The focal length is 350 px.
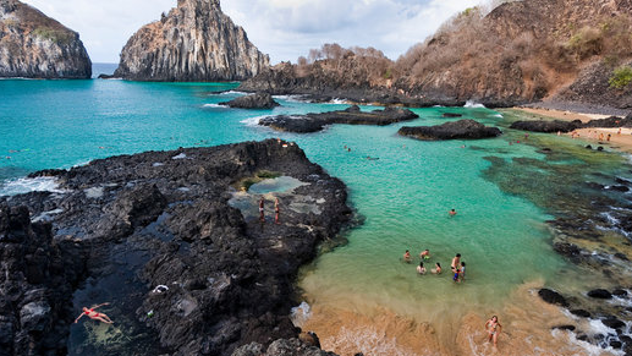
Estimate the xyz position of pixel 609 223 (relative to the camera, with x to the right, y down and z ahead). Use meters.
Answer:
(18.66, 2.87, 21.24)

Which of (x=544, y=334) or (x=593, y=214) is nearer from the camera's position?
(x=544, y=334)

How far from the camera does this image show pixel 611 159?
35.9m

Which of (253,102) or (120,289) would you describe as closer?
(120,289)

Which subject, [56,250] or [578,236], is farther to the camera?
[578,236]

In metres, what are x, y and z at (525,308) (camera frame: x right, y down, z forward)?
(8.60, 5.37, 13.92)

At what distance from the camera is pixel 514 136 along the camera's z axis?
49482mm

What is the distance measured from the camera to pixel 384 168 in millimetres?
34798

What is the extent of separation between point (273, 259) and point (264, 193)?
9.93 meters

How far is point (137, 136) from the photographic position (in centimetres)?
4936

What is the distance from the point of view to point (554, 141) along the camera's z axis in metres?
45.5

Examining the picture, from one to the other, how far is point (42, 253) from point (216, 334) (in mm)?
8476

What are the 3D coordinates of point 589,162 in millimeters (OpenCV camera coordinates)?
(28741, -1673, 35232)

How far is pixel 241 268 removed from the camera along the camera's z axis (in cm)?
1562

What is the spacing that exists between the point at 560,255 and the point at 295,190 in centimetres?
1756

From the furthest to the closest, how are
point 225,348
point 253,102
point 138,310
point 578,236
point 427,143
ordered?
point 253,102, point 427,143, point 578,236, point 138,310, point 225,348

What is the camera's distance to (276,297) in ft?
47.9

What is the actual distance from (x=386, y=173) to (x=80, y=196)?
2411 cm

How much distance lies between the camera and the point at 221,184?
2785 centimetres

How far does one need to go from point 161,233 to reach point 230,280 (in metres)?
8.02

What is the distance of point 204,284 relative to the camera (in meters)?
14.6

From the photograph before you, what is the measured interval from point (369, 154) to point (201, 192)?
20790mm

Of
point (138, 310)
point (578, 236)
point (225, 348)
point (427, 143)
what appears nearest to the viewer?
point (225, 348)
